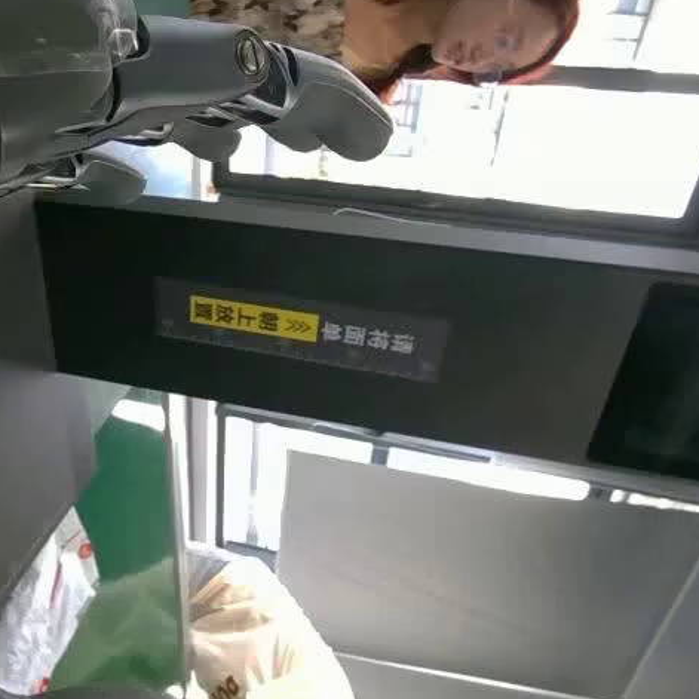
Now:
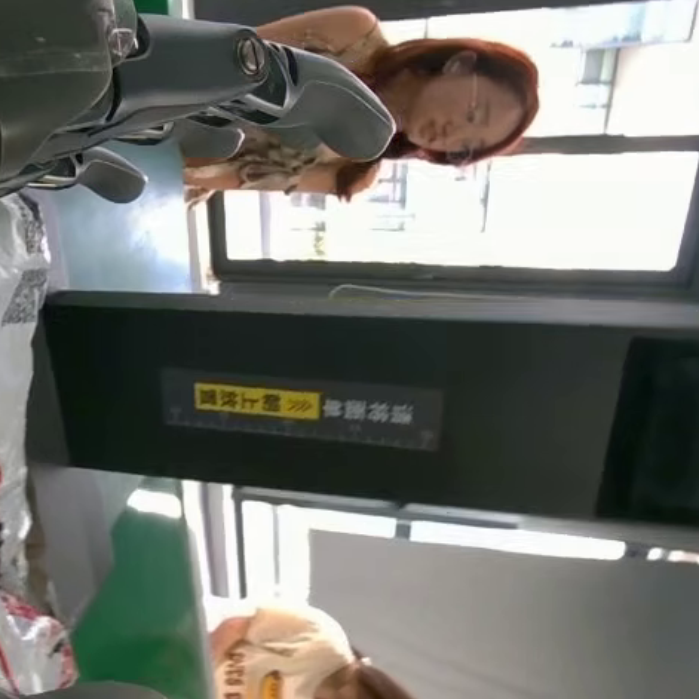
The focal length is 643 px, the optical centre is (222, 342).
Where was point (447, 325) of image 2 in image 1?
[461, 254]
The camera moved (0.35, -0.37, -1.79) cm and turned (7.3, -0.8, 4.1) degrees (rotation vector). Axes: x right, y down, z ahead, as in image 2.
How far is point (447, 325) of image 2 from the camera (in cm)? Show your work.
Same point in image 1: (461, 254)
Lens distortion: small
Corrected for the turn = (461, 254) rotated by (-7.3, 0.8, -4.1) degrees = (465, 319)
Disparity in x = 465 - 447 = 18 px
Pixels from centre = 465 - 222 = 243 px
Depth = (focal length × move right - pixels from centre × move ahead) / disparity = (643 × 0.35 - 243 × (-1.79)) / 18 = (225.05 - (-434.97)) / 18 = 660.02 / 18 = 36.7 cm
